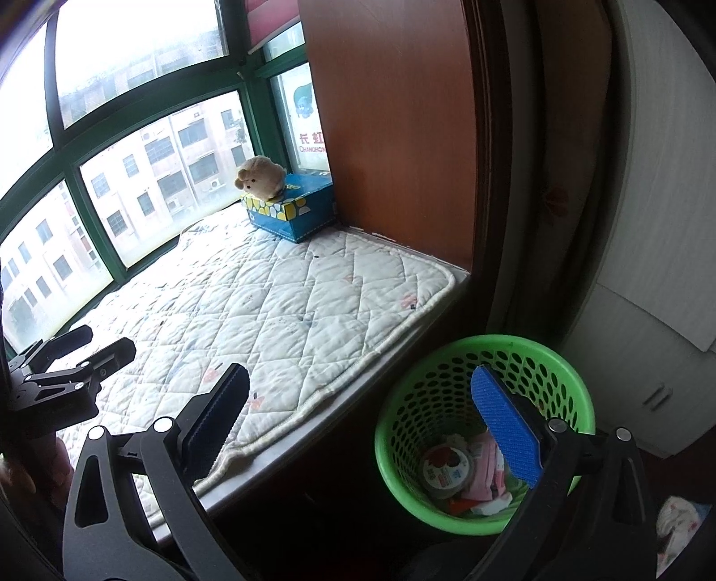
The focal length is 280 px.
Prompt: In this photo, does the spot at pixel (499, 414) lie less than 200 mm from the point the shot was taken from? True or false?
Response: true

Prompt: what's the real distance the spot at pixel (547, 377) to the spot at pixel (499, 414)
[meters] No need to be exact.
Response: 0.32

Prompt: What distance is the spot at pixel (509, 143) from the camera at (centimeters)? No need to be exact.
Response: 30

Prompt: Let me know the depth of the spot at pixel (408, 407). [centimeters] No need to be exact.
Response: 36

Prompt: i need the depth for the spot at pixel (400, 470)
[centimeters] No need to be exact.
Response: 29

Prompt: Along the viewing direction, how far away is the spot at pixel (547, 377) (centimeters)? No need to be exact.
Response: 31

